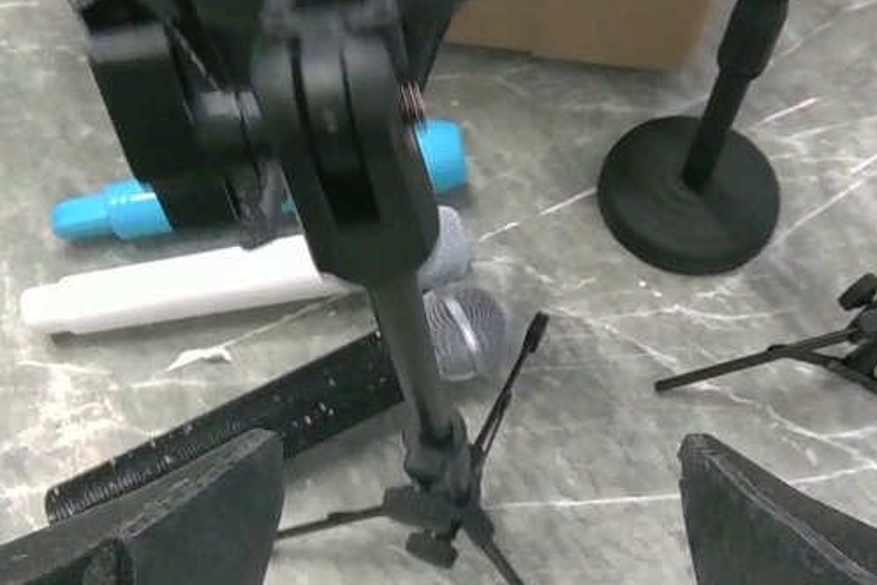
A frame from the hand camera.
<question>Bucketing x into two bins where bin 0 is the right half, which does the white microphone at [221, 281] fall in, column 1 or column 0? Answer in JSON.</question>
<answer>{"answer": "column 1"}</answer>
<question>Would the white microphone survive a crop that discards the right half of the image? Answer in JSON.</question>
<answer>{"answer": "yes"}</answer>
